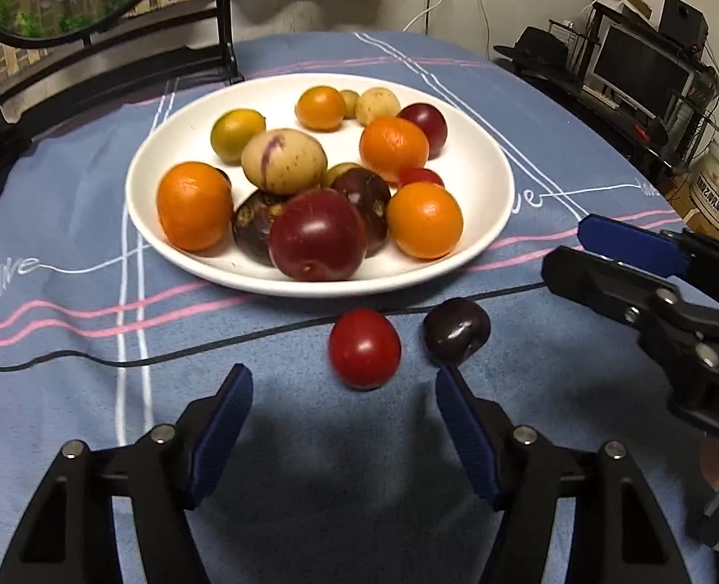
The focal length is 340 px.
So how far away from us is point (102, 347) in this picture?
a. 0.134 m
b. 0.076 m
a. 0.134 m
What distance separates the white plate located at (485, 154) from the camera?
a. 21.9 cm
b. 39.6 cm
a. 21.9 cm
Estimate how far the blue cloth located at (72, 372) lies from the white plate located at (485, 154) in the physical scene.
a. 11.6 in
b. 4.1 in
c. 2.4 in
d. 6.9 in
a. 11.6 in
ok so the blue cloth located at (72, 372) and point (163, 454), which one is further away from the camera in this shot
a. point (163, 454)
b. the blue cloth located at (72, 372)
b. the blue cloth located at (72, 372)
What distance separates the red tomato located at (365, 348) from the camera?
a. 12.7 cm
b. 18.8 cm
a. 12.7 cm
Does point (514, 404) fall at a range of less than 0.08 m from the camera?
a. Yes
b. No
b. No
